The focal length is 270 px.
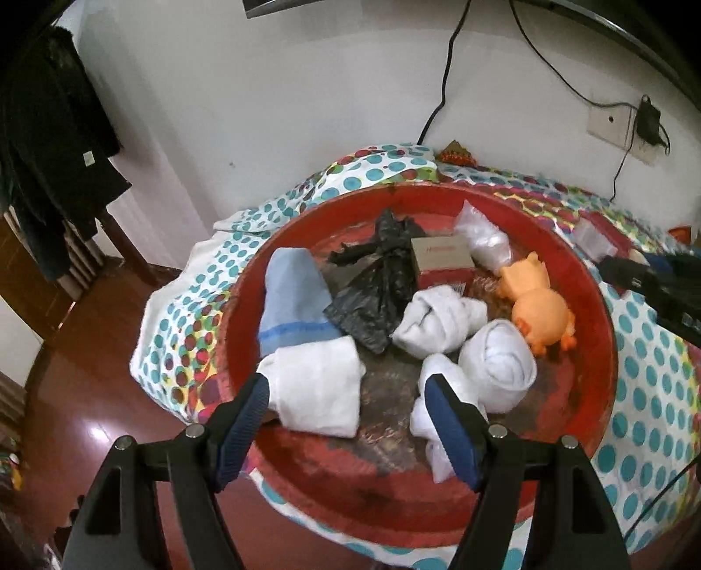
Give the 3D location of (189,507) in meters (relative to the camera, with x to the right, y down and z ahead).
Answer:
(-0.037, 0.048, 0.041)

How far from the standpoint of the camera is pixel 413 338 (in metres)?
0.172

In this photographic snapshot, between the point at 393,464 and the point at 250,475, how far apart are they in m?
0.104

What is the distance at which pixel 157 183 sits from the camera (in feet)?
2.244

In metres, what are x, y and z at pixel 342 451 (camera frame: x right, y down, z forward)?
(-0.002, 0.098, 0.159)

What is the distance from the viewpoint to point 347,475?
0.485 ft

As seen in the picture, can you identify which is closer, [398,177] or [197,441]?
[197,441]

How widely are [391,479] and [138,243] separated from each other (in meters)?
1.577

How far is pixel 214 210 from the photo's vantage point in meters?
0.713

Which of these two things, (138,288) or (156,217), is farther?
(138,288)

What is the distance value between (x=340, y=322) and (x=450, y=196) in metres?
0.192

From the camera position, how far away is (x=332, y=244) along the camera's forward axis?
0.285m

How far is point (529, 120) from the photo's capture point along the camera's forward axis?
272 mm

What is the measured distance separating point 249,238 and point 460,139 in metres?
0.476

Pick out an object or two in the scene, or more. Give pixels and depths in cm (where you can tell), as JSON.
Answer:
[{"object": "blue cloth", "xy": [293, 302], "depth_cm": 19.5}, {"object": "orange rubber toy", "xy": [539, 307], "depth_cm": 15.8}, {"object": "clear bag", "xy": [482, 239]}, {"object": "red-brown floor", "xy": [88, 394]}, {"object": "socket", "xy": [614, 127]}, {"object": "black plastic bag", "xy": [376, 285], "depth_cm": 20.8}]

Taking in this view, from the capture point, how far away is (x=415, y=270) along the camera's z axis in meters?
0.200

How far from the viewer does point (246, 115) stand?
43.1cm

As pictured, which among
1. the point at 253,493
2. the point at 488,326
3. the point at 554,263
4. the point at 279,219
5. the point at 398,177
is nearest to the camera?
the point at 488,326
